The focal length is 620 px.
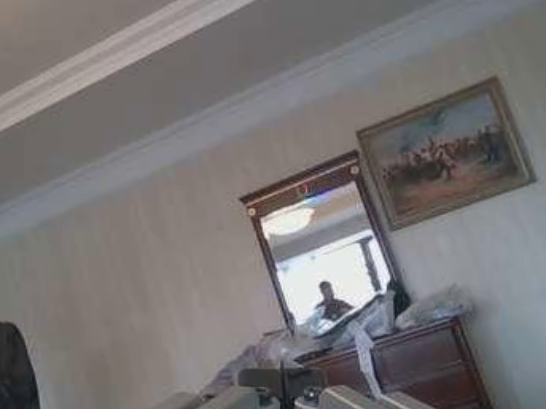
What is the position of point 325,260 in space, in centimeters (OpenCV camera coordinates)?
(30.1, 32.6, 361.9)

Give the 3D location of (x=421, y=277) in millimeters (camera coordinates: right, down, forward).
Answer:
(821, 411, 3489)

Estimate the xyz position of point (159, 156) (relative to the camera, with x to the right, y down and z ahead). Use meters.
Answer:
(-0.735, -0.307, 4.038)

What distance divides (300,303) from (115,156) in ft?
5.137

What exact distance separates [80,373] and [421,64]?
9.525 ft

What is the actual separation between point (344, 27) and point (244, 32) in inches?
24.92

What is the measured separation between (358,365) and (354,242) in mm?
784

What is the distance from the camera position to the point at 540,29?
3.437 metres

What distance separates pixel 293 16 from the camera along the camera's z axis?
10.316 feet

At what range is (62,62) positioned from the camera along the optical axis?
10.092ft

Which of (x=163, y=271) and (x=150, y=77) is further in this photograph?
(x=163, y=271)

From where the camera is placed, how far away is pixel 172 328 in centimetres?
390.1

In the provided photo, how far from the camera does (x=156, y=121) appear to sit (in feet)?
12.543

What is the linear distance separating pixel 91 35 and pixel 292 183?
1.406 m

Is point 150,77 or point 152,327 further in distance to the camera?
point 152,327

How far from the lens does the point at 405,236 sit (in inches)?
139.29

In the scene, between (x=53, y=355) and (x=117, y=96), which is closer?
(x=117, y=96)

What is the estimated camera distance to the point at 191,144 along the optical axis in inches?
156.66

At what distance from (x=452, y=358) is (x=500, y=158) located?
115.6 cm

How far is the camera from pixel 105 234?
4.113 metres

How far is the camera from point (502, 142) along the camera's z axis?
343.1cm
